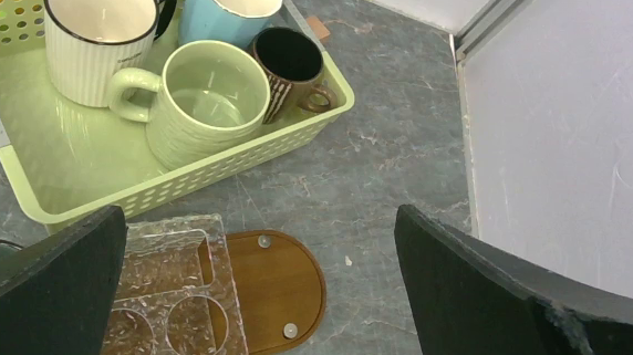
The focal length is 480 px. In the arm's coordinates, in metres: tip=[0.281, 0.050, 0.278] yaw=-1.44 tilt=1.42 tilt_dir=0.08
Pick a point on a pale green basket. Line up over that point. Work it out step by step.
Pale green basket: pixel (82, 166)
Where the gripper would land: (177, 317)
Offset right in the image ≈ -0.079 m
Offset up in the image ≈ 0.142 m
Image right, in the arm's axes = (cos(yaw), sin(yaw)) = (cos(-1.44), sin(-1.44)) = (0.130, -0.991)
Image up, in the arm's axes = (-sin(yaw), cos(yaw)) = (0.991, 0.130)
Move = offset right × image right + offset up × image up = -0.079 × (0.130, -0.991) + 0.142 × (0.991, 0.130) = (0.130, 0.097) m
New position = tip + move = (0.281, 0.050) + (0.130, 0.097) = (0.411, 0.147) m
Distance to move = √(0.130² + 0.097²) = 0.162 m
Lined up to begin with (within 0.02 m)? 0.162 ≥ 0.02, so no
